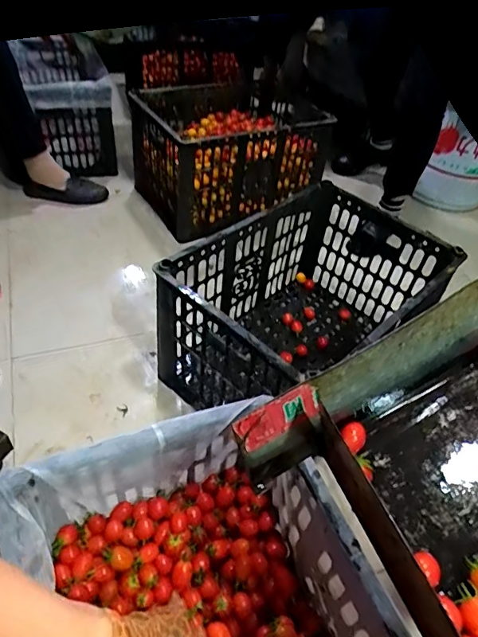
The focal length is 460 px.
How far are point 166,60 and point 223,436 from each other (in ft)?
4.926

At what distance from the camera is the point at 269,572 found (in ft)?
1.918

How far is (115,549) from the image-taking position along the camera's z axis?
0.565 metres

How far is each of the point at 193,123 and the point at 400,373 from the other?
113.8 centimetres

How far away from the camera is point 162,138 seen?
1.183 metres

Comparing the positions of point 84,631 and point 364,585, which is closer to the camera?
point 84,631

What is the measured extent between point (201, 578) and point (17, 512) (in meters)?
0.237

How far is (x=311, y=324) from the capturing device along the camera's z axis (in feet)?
3.468

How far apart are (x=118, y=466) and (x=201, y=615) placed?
205 mm

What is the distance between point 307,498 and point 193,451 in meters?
0.151

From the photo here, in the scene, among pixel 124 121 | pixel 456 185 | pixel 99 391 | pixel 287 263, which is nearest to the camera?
pixel 99 391

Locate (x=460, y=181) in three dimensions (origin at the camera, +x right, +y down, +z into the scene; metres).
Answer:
(0.703, -0.433, 1.457)

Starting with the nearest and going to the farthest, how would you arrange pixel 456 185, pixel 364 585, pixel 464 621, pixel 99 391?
pixel 464 621 < pixel 364 585 < pixel 99 391 < pixel 456 185

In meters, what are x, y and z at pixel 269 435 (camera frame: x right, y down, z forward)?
(0.026, 0.100, 0.395)

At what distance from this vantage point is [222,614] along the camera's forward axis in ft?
1.770

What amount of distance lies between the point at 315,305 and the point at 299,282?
0.081m

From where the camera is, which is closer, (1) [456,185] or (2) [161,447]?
(2) [161,447]

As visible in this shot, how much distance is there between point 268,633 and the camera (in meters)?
0.543

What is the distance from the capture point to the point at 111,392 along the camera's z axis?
94.8cm

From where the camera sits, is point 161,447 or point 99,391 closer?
point 161,447

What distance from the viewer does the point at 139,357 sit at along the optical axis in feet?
3.233

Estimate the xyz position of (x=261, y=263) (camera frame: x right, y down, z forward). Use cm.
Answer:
(4.8, -11.8, 97.7)

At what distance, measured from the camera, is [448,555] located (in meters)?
0.363
